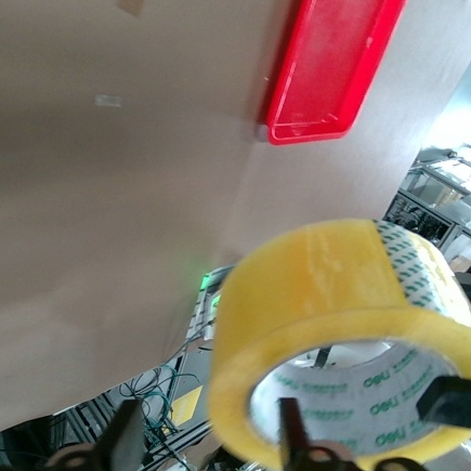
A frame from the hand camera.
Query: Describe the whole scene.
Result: The view is tilted, with a large pale surface filling much of the frame and a red plastic container near the top. A big roll of yellowish tape with green print on its inner core is in front, near dark gripper parts at the bottom edge. Tangled cables and metal frames or equipment are visible in the background.
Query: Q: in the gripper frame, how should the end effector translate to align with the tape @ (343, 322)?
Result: Right by 0.057 m, then up by 0.032 m
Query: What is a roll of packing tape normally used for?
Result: It is normally used to seal boxes and packages.
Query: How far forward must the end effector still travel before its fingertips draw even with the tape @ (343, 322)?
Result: 0.027 m
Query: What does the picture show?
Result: A roll of yellowish tape is close to the camera between dark gripper fingers, with a red tray on a pale surface behind it.
